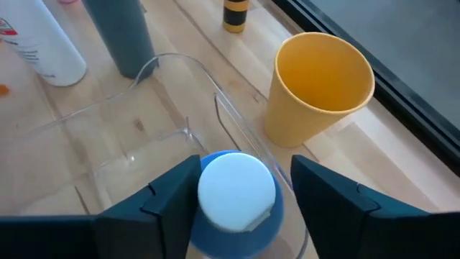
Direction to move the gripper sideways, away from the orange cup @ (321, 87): left.
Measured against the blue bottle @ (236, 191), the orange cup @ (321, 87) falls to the right in the image.
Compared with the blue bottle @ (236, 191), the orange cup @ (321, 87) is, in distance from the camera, farther.
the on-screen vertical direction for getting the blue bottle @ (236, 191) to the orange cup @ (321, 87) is up
